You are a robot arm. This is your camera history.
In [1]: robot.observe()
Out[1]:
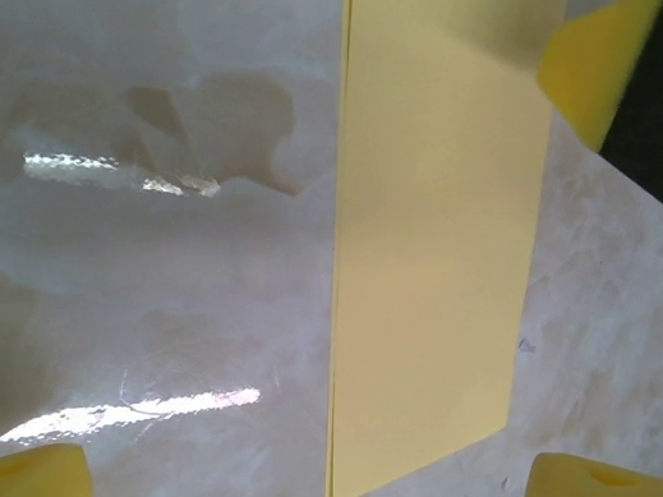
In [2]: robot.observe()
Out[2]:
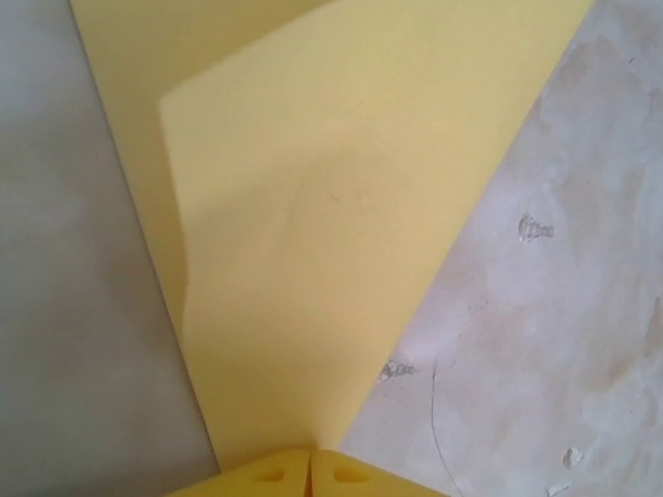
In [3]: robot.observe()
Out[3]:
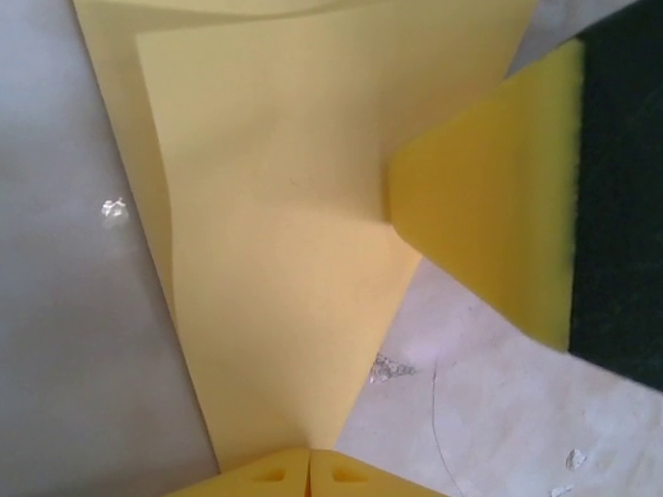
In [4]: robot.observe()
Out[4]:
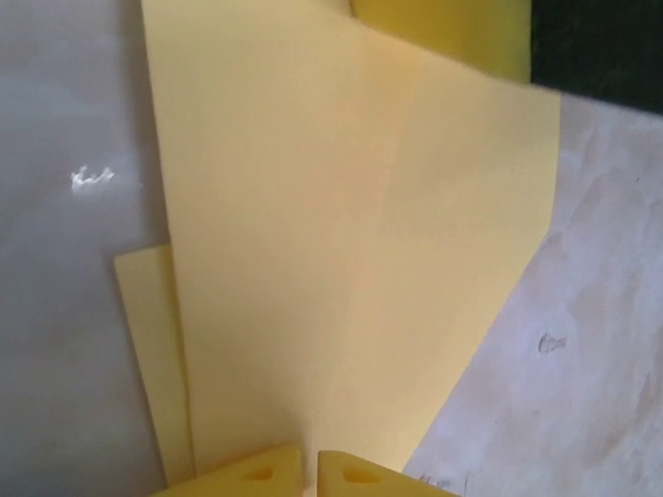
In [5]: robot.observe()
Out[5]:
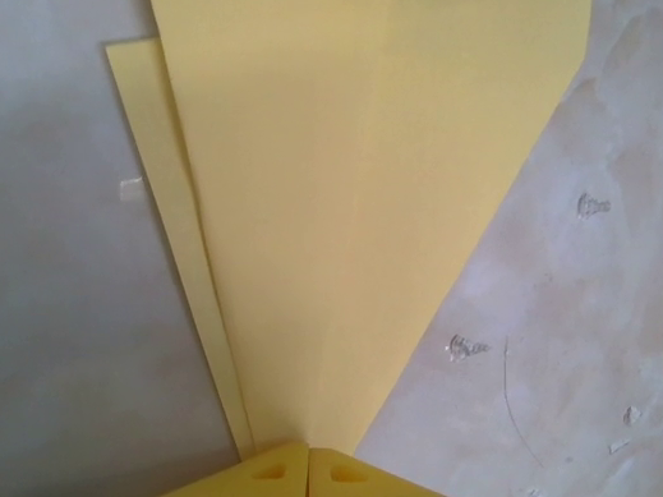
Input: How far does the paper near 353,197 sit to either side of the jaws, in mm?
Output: Should be 8 millimeters right.
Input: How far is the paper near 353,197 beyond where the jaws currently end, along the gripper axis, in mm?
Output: Roughly 21 millimeters ahead of the tips.
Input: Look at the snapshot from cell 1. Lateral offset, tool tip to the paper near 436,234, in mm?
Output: Should be 41 millimeters right.
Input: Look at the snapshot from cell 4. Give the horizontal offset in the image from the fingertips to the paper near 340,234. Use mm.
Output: 5 millimeters right, more or less.
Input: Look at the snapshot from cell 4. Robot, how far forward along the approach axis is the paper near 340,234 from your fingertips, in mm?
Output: Looks like 18 millimeters.
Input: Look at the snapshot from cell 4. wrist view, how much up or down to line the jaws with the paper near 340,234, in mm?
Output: Approximately 41 millimeters up.
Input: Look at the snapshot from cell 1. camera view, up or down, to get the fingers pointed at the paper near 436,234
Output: It's up.
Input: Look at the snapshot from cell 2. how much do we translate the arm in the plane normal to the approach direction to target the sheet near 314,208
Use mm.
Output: It needs 1 millimeter right and 46 millimeters up.
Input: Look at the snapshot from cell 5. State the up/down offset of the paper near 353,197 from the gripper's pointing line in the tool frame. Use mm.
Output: Go 46 millimeters up.
